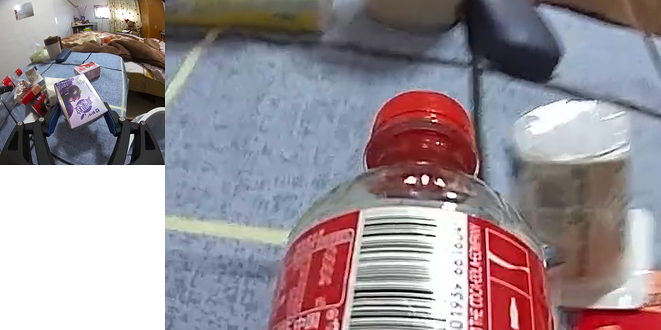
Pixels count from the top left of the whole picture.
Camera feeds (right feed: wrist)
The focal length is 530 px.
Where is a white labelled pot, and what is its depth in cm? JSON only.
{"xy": [570, 195], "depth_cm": 16.1}
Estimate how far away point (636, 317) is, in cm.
17.3
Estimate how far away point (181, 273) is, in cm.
18.6
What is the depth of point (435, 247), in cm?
9.8
